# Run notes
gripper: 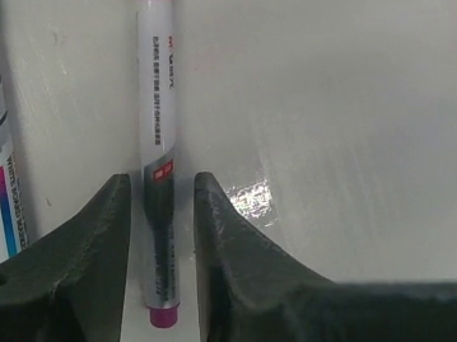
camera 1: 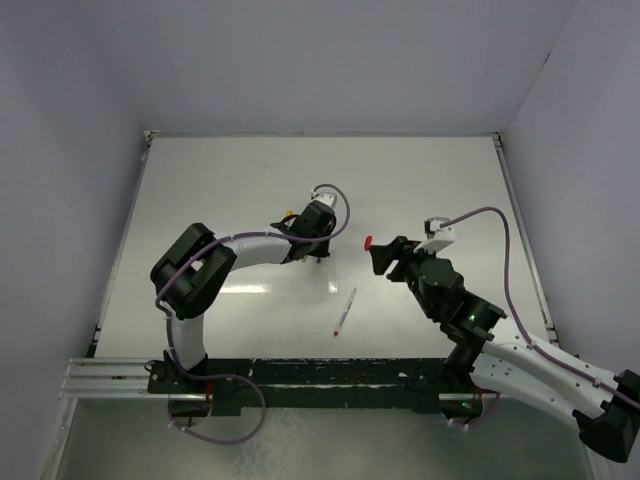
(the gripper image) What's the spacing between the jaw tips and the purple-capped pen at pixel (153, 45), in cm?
4.1 centimetres away.

